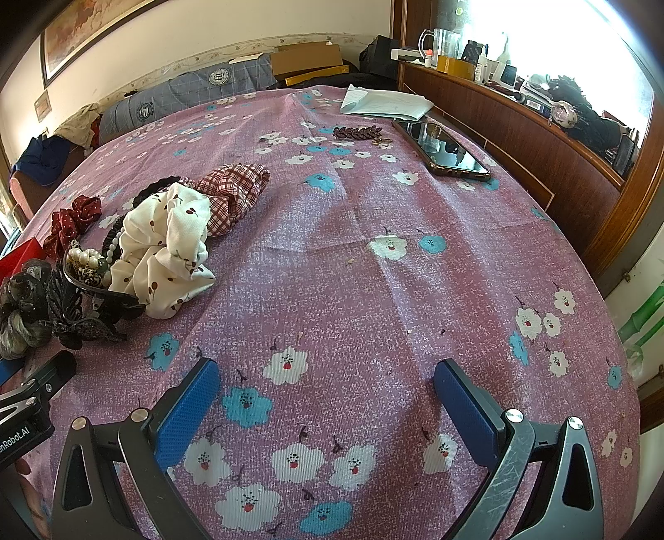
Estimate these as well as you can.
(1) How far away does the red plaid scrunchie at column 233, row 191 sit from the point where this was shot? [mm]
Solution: Roughly 155 mm.
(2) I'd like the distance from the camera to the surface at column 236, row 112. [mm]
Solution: Approximately 381 mm.
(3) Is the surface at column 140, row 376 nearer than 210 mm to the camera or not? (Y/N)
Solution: Y
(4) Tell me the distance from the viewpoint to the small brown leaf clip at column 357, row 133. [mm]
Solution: About 266 mm.
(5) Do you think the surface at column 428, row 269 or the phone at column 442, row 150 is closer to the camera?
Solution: Closer: the surface at column 428, row 269
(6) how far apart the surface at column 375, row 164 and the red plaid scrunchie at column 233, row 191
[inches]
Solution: Roughly 5.6 in in a straight line.
